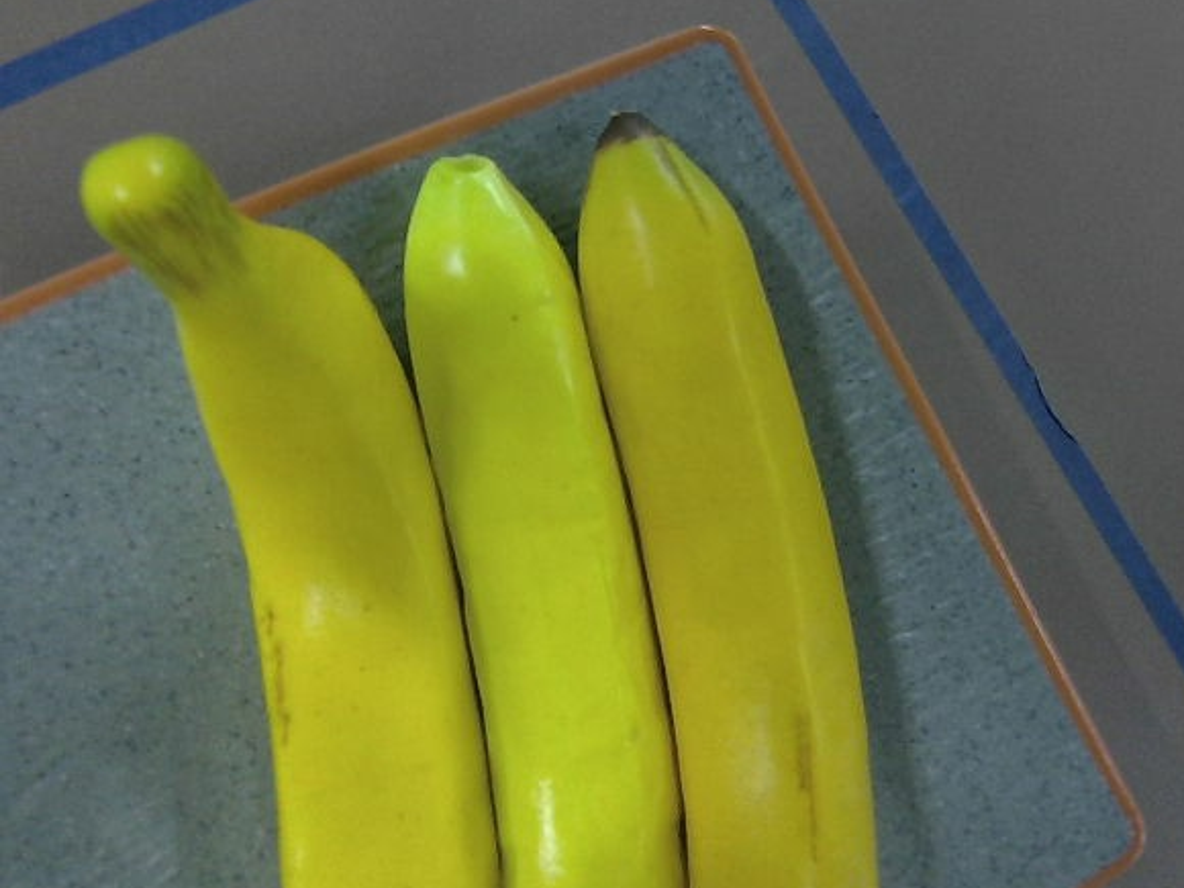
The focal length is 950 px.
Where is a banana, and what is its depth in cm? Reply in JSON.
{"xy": [742, 564], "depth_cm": 17.7}
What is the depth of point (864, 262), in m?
0.284
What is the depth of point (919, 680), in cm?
21.3
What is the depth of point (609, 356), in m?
0.181
